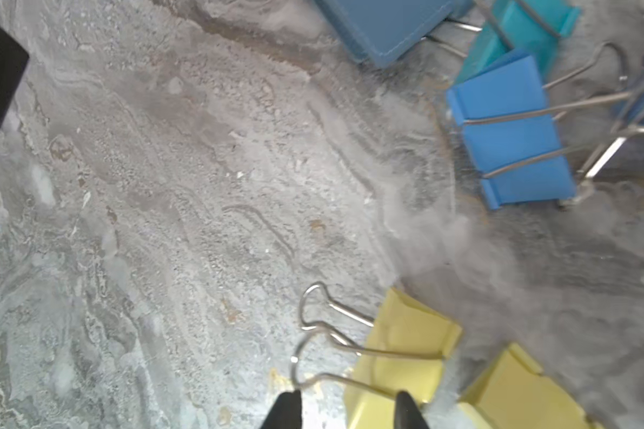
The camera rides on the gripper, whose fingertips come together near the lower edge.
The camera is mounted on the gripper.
[INFO] the small yellow clip at (403, 367) offset left or right of the fingertips: 2.1 cm right.
[INFO] forward reach from the fingertips to the small yellow clip at (403, 367): 3.8 cm.
